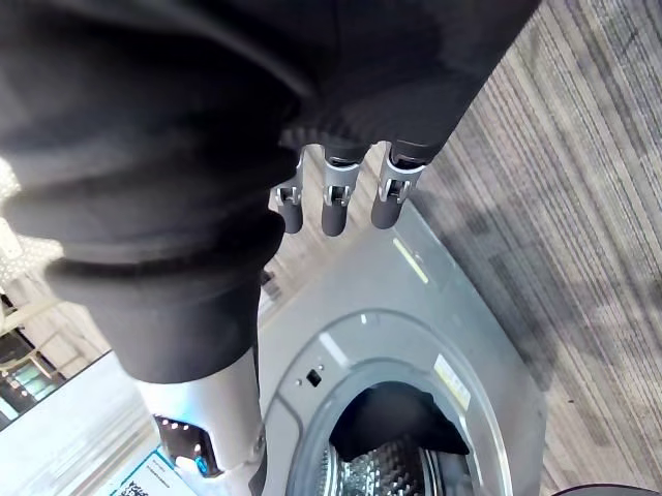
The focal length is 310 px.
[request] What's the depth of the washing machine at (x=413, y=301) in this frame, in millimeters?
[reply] About 486mm
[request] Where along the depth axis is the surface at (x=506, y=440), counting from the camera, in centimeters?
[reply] About 49.7cm
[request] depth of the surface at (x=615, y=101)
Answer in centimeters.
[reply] About 38.4cm
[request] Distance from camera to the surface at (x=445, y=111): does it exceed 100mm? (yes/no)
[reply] No
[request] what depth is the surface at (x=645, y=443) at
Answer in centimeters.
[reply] About 62.7cm
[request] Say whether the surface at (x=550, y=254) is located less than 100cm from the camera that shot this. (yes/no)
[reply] Yes
